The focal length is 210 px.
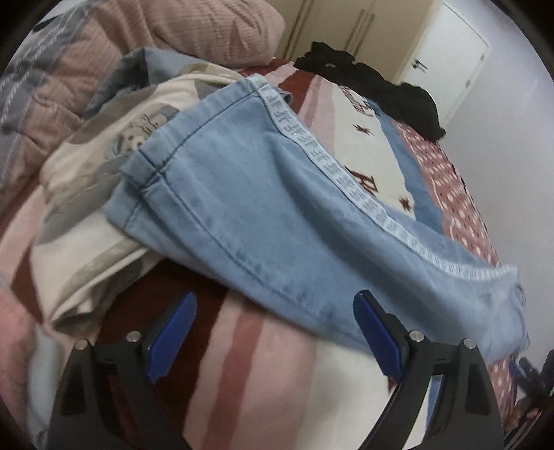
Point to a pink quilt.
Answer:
(104, 45)

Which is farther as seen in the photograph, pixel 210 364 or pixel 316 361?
pixel 316 361

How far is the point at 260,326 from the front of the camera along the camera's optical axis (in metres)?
0.135

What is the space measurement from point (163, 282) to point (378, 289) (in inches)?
6.54

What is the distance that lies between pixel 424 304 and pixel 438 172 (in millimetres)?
468

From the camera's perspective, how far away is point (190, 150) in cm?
11.5

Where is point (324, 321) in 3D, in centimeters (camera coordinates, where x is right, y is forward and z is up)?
(3.5, 14.0, -6.3)

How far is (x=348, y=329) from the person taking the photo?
0.141m

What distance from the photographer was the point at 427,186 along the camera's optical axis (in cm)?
34.2

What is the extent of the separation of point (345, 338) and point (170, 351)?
12.3cm

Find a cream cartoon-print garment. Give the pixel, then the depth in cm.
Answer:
[114,145], 10.4 cm

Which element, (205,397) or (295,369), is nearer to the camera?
(205,397)

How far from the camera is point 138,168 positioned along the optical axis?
0.309 ft

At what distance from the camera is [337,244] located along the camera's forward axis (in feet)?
0.515

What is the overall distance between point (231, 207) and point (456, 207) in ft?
1.577

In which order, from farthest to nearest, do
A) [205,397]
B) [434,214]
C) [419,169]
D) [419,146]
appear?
[419,146], [419,169], [434,214], [205,397]

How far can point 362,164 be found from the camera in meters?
0.300

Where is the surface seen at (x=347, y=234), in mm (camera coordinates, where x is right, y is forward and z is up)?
(53, 152, -1)

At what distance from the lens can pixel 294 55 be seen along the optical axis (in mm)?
1219
